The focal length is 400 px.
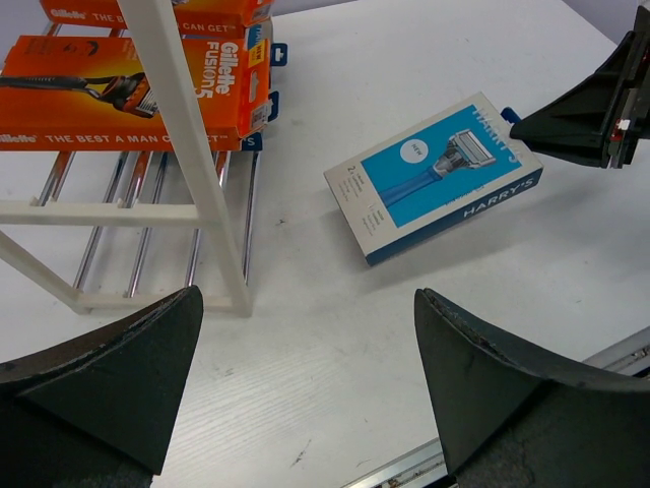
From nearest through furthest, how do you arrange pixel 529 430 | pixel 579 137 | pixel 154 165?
pixel 529 430 < pixel 579 137 < pixel 154 165

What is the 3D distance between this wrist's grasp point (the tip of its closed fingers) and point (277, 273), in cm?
31.2

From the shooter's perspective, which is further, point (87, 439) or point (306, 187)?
point (306, 187)

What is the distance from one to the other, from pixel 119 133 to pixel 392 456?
356 mm

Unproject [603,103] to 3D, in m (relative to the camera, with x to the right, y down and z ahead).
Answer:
(0.245, -0.127, 0.344)

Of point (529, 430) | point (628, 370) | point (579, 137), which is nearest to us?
point (529, 430)

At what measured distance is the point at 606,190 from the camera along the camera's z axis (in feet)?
1.779

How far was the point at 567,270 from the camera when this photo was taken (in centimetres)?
47.8

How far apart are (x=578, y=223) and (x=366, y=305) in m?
0.307

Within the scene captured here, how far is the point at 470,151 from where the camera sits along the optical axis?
0.397 meters

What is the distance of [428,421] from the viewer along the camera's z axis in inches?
15.29

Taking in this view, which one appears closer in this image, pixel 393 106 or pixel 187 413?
pixel 187 413

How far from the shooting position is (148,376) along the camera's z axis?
10.4 centimetres

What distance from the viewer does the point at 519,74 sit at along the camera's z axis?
65.5cm

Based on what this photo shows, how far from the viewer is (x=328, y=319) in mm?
434

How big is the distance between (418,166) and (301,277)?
17.7 cm

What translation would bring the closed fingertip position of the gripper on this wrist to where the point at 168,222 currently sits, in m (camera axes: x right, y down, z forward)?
(-0.100, -0.035, 0.122)

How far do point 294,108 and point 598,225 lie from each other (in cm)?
44.6

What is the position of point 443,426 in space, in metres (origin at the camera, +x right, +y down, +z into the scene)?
(0.035, 0.052, 0.115)

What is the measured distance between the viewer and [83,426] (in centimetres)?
7.6

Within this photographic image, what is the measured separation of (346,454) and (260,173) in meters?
0.348

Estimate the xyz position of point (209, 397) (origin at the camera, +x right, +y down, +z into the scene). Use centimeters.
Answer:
(-11.1, 14.5, 38.9)

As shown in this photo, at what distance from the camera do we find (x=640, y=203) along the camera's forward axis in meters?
0.534

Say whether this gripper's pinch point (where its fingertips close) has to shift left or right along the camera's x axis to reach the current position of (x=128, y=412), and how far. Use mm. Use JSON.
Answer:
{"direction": "left", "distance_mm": 41}

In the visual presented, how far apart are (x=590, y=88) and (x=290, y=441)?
423 mm

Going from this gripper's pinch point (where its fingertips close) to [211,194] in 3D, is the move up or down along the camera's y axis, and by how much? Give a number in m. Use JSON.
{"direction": "up", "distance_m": 0.051}

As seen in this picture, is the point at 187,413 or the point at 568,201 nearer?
the point at 187,413
